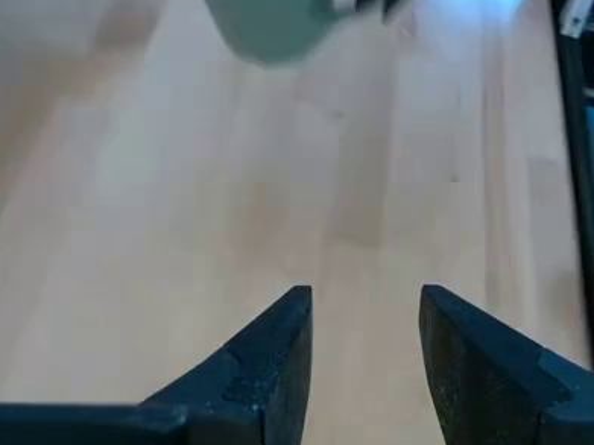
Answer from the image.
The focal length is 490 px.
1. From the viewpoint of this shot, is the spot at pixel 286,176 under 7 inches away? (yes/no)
No
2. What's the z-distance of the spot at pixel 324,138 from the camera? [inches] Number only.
17.5
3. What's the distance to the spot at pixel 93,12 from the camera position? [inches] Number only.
18.1
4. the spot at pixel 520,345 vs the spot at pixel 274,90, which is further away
spot at pixel 274,90
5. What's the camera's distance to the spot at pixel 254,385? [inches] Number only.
2.5
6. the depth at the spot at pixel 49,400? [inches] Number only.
12.5
